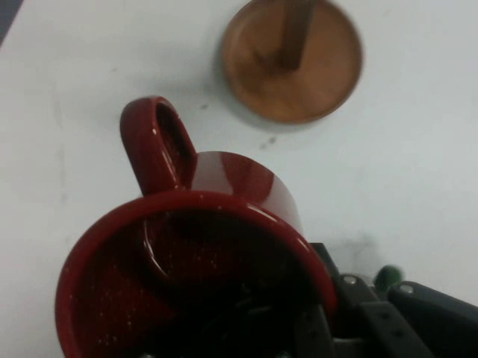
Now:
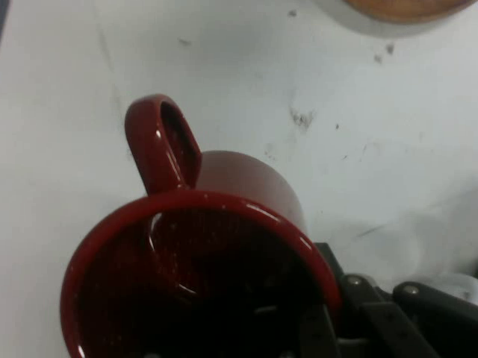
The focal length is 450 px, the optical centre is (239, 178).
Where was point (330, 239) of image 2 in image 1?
hidden
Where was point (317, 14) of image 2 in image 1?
[223, 109]
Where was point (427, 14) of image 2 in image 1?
[299, 118]
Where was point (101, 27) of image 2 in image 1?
[58, 98]
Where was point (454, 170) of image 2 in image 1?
[313, 233]
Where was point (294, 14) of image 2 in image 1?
[207, 107]
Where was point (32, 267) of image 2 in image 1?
out of view
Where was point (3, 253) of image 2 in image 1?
out of view
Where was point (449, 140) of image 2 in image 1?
[311, 210]
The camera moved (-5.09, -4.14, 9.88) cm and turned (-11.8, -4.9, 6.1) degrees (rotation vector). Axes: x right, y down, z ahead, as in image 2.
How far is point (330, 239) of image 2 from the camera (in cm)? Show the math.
Match in image 1: hidden, so can't triangulate
Depth ≈ 36.5 cm
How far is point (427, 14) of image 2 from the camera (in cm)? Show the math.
Match in image 1: (299, 118)
Lens distortion: small
Without the rotation = (299, 118) rotated by (11.8, 4.9, -6.1) degrees = (331, 9)
Parallax in x = 331 − 427 = -96 px
Pixels from centre = 331 − 239 = 92 px
Depth = (focal length × move right − pixels from centre × move ahead) ÷ parallax = (450 × (-5.09) − 92 × 9.88) ÷ (-96) = (-2290.5 − 908.96) ÷ (-96) = -3199.46 ÷ (-96) = 33.3 cm
